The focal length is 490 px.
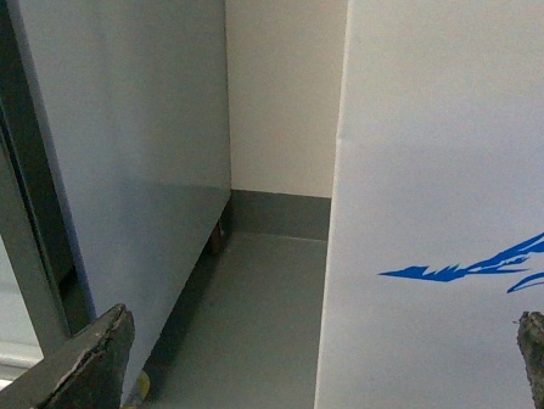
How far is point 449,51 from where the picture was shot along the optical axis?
212 millimetres

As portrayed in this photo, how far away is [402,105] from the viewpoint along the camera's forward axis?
227 mm

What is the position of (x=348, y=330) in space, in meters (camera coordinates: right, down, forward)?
(0.049, 0.080, 0.306)

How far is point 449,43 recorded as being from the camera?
0.689 ft

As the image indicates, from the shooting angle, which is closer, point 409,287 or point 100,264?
point 409,287

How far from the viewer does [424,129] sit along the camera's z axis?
231 millimetres

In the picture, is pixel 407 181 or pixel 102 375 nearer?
pixel 102 375

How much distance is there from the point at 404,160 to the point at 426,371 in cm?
15.6

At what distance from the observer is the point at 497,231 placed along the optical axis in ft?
0.83

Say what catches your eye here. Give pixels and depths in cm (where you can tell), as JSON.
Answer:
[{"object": "cream wall", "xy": [282, 46]}, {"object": "tall grey upright cabinet", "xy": [125, 107], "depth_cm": 49.6}, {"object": "fridge", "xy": [477, 107], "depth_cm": 22.2}]

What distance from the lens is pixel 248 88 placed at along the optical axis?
858 millimetres

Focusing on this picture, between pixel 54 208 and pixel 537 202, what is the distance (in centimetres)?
35.1

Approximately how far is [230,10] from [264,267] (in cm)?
46.1

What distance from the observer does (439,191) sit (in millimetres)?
246

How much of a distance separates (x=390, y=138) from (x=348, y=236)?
0.203 feet

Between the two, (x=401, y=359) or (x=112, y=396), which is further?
(x=401, y=359)

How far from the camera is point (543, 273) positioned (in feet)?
0.86

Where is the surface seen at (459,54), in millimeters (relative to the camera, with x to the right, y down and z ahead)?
(82, -65, 212)
